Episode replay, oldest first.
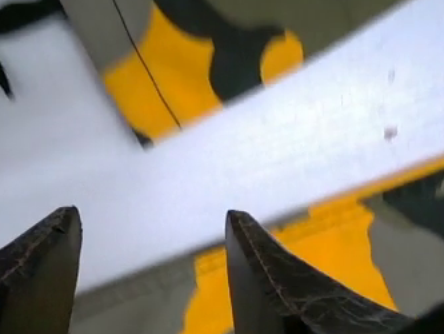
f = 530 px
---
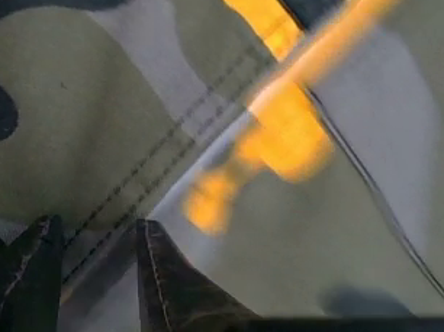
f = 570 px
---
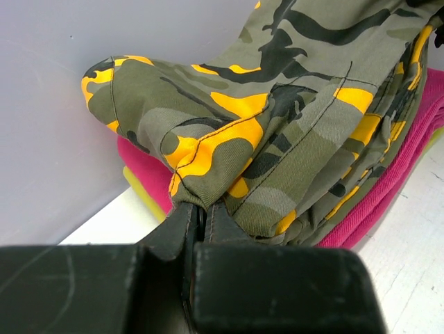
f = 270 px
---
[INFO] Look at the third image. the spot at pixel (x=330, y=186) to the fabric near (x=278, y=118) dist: 2.2 inches
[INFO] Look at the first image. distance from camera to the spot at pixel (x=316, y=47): 9.9 inches
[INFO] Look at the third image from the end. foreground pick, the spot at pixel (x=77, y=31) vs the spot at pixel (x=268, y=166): the spot at pixel (x=77, y=31)
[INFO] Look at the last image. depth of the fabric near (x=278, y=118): 7.2 inches
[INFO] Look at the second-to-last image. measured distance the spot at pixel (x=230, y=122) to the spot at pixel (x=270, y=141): 0.6 inches
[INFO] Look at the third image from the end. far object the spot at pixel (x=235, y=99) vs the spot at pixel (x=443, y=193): the spot at pixel (x=443, y=193)
